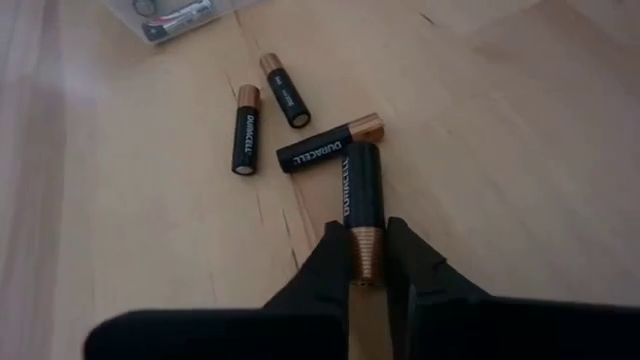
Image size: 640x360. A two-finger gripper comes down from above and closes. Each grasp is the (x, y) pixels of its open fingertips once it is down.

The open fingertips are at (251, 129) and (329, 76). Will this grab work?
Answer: No

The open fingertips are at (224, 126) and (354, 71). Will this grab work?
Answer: Yes

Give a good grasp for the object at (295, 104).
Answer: [[264, 37], [316, 153]]

